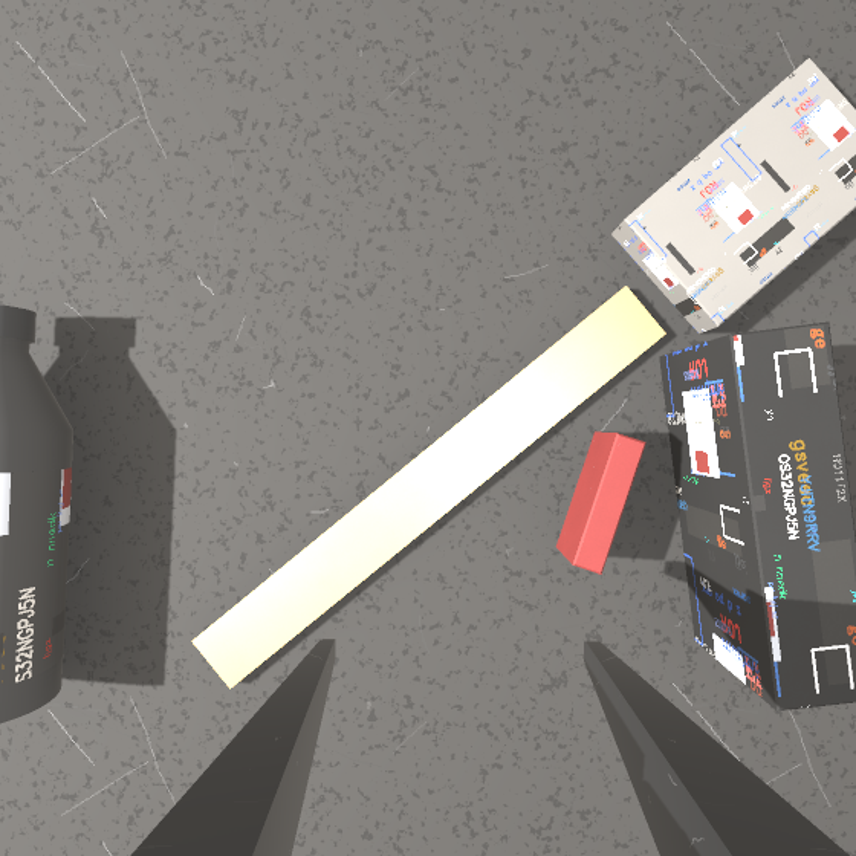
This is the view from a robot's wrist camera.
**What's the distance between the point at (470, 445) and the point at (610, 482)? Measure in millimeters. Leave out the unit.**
65

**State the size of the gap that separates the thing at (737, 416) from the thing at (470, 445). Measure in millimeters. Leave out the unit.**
7

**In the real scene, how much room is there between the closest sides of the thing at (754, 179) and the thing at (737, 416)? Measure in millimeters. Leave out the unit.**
8

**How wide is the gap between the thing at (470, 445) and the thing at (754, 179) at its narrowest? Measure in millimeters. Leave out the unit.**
13

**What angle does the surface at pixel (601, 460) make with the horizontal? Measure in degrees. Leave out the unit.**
89

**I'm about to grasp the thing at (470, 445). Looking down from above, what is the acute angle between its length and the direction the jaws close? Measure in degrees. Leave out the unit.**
40

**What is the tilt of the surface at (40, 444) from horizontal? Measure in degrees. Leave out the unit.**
71

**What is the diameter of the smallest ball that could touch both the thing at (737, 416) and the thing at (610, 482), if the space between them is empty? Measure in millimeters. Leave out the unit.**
23

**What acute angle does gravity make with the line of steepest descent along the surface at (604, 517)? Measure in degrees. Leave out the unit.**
90

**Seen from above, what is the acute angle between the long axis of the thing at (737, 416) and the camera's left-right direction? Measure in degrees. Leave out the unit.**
83

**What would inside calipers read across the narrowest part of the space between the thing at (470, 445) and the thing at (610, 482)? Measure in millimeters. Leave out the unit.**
15

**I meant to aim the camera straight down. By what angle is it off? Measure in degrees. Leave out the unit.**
2

